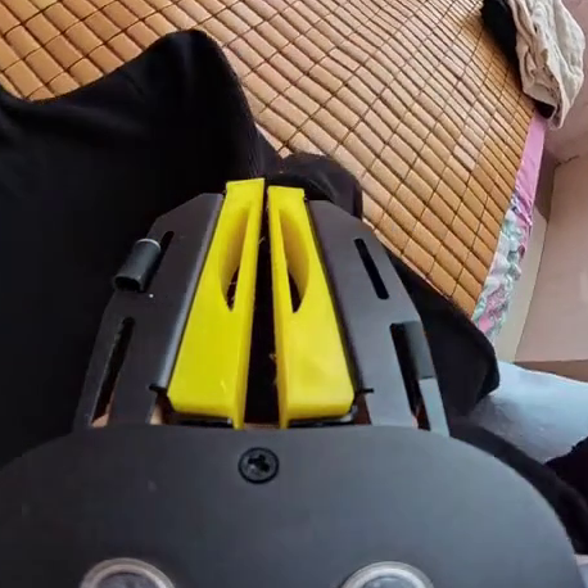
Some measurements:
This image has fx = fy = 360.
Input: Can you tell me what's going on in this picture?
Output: A gripper with two nearly closed fingers is held over dark fabric lying on a bed-like surface, with more fabric in the top right corner.
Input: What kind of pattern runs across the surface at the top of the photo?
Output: It has a grid of small tan tiles separated by darker lines.
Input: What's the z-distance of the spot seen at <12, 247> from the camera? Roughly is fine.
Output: Approx. 233 mm
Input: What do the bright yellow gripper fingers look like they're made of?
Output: Plastic or a rubbery material
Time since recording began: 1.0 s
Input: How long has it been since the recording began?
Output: 1.0 s
